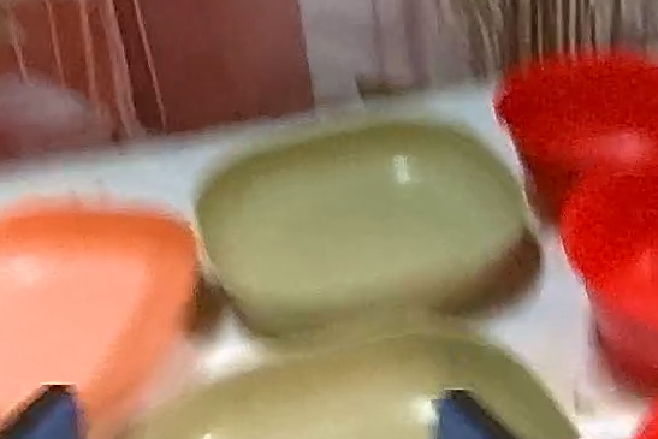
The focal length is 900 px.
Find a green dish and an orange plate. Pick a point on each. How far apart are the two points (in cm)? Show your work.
Green dish: at (374, 218), depth ≈ 44.6 cm
Orange plate: at (40, 294), depth ≈ 43.8 cm
Offset across the image ≈ 17.0 cm
Depth offset = 44.6 − 43.8 = 0.8 cm
Total distance = √(offset across the image² + depth offset²) = √(17.0² + 0.8²) = 17.0 cm
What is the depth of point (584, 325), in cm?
35.8
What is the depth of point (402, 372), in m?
0.329
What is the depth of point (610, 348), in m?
0.342
